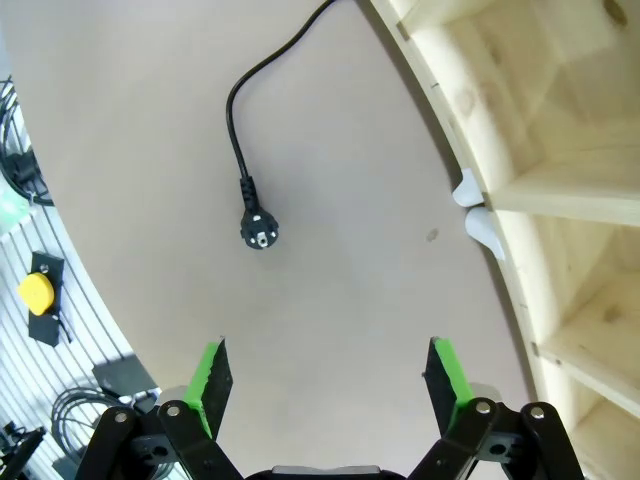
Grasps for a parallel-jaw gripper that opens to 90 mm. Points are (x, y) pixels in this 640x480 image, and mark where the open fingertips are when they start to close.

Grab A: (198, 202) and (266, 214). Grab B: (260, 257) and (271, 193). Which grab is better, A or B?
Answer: B

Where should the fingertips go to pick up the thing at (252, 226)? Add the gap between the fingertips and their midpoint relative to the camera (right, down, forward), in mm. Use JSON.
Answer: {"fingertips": [[225, 209], [294, 223]], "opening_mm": 69, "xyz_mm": [-59, -31, 349]}

